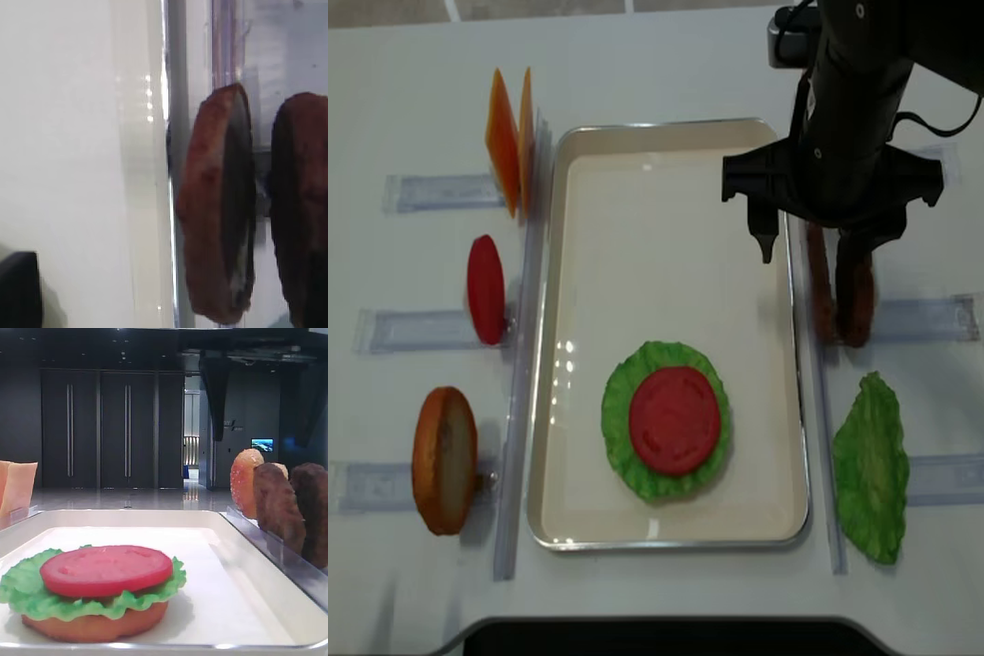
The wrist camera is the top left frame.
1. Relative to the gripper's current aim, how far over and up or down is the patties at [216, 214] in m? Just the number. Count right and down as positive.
0.013, -0.010
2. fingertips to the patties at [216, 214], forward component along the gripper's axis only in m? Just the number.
0.021
